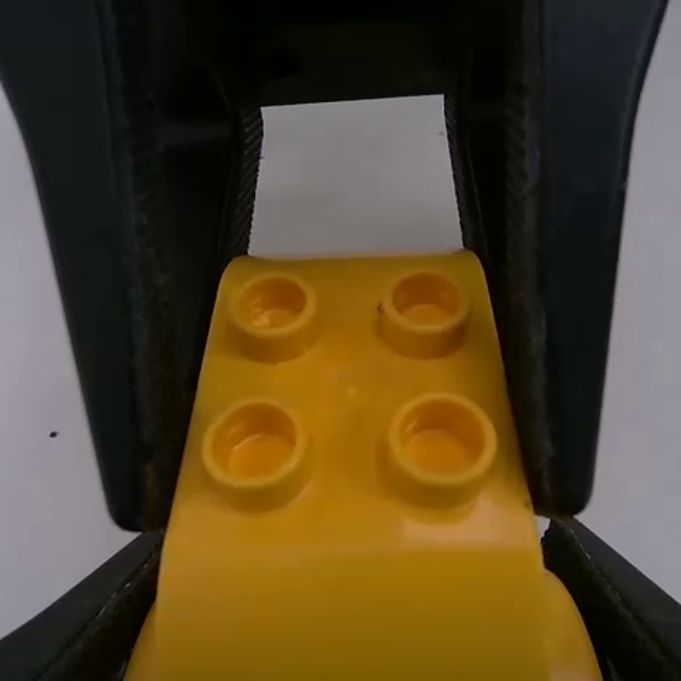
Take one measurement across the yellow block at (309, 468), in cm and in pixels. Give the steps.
True size: about 3.4 cm
Edges: (180, 471), (519, 465)
Size in pixels = sqrt((519 - 180)^2 + (471 - 465)^2) = 339 px
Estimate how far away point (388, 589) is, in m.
0.050
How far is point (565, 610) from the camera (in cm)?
6.5
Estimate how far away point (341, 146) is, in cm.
18.8
